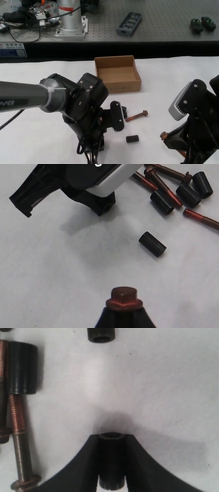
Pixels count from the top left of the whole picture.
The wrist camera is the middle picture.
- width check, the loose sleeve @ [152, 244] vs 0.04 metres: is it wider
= No.
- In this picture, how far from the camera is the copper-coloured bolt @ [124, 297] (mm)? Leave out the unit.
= 103
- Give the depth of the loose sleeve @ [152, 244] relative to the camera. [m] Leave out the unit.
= 0.26
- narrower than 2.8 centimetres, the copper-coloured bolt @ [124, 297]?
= Yes.
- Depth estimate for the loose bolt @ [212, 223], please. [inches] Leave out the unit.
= 11
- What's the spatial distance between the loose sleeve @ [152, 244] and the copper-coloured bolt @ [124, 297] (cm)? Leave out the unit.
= 17
